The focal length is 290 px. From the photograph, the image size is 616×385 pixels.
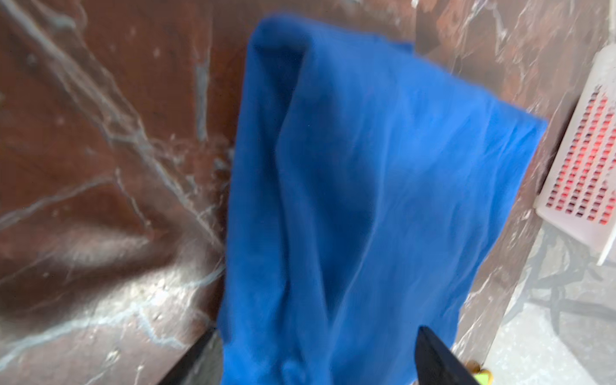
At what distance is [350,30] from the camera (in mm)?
125

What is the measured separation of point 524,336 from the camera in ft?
2.142

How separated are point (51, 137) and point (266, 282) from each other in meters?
0.086

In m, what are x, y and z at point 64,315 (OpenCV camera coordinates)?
(-0.075, 0.035, 0.093)

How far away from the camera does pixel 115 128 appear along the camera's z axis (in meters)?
0.085

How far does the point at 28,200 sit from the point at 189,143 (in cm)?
4.3

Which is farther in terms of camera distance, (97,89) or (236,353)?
(236,353)

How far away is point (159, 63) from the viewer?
86 millimetres

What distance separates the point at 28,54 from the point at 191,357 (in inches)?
3.20

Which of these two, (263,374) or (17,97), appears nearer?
(17,97)

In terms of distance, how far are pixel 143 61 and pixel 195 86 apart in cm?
1.5

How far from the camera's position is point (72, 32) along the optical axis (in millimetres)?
73

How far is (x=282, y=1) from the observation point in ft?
0.337

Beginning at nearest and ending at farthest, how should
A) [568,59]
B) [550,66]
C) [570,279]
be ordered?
[550,66], [568,59], [570,279]

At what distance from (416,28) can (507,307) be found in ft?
2.265

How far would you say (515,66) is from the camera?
258 millimetres

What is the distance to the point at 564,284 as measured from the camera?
2.020ft

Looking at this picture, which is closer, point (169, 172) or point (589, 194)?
point (169, 172)

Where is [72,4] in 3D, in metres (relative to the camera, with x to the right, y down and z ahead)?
(-0.058, -0.043, 0.071)

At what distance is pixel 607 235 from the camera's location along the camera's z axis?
396 mm

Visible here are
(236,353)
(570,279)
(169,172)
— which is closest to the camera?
(169,172)

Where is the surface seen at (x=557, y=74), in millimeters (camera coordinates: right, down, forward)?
(317, -140, 351)
